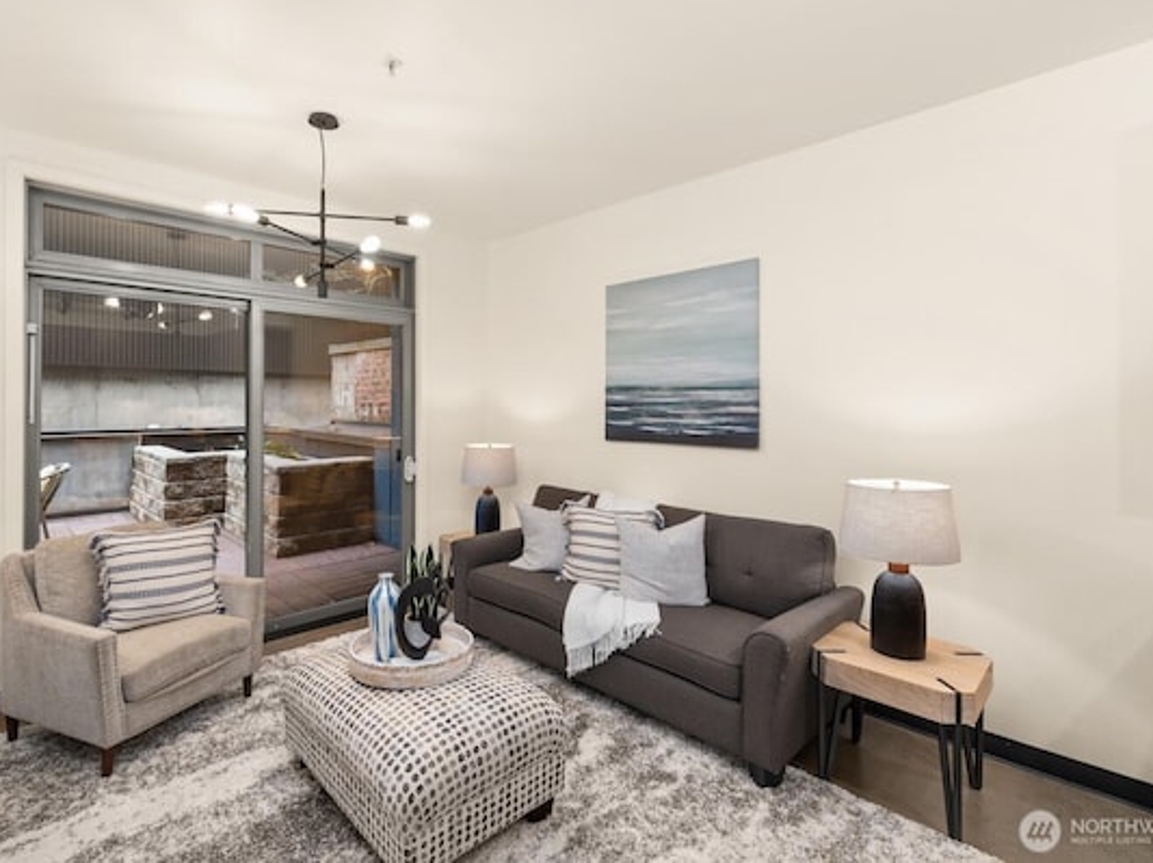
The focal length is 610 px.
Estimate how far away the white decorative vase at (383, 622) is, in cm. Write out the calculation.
Opposite edges: (383, 571), (381, 662)
Physical size ≈ 33.7 cm
Apparent size = √((383 − 381)² + (662 − 571)²) = 91 px
Depth = focal length × physical size ÷ apparent size = 610 × 33.7 ÷ 91 = 225.9 cm
